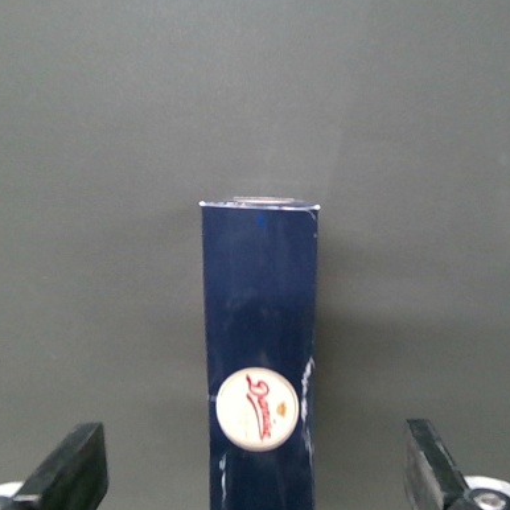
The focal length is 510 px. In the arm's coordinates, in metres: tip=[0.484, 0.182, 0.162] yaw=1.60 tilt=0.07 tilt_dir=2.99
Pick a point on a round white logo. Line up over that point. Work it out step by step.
Round white logo: at (259, 389)
Spot straight below the gripper: (255, 381)
Gap right in the image ≈ 0.002 m
Gap up in the image ≈ -0.003 m
Image right, in the arm's axes = (cos(yaw), sin(yaw)) = (cos(1.60), sin(1.60)) = (-0.029, 1.000)
Image up, in the arm's axes = (-sin(yaw), cos(yaw)) = (-1.000, -0.029)
Move = gap right · image right + gap up · image up = 0.002 · (-0.029, 1.000) + (-0.003) · (-1.000, -0.029) = (0.003, 0.002) m
New position = tip + move = (0.484, 0.182) + (0.003, 0.002) = (0.487, 0.184) m
Length of the move = √(0.003² + 0.002²) = 0.004 m
Lined up before moving (within 0.02 m)? 0.004 < 0.02, so yes
